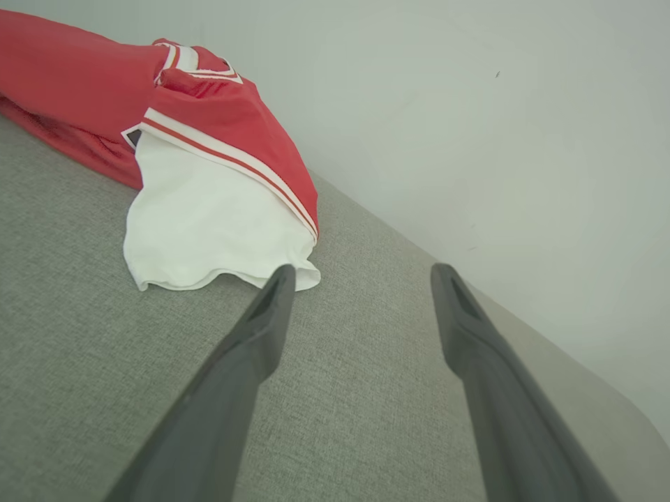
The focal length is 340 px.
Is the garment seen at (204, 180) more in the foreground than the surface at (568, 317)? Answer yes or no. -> yes
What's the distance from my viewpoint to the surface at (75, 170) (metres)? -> 0.237
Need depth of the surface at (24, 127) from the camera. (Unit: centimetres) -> 23.9
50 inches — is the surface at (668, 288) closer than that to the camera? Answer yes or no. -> yes
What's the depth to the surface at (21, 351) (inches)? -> 6.0
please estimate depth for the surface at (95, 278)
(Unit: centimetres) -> 19.1
